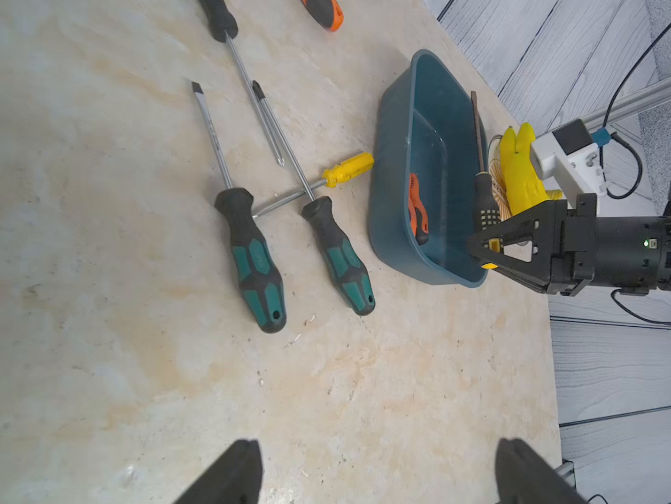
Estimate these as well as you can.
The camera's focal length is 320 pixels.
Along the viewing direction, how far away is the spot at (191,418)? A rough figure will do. 21 cm
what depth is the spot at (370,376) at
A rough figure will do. 31 cm
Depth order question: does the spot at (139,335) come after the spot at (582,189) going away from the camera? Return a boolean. false
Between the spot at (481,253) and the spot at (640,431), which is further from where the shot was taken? the spot at (640,431)
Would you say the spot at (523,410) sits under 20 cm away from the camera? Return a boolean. false
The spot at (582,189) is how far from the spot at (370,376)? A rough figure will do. 25 cm
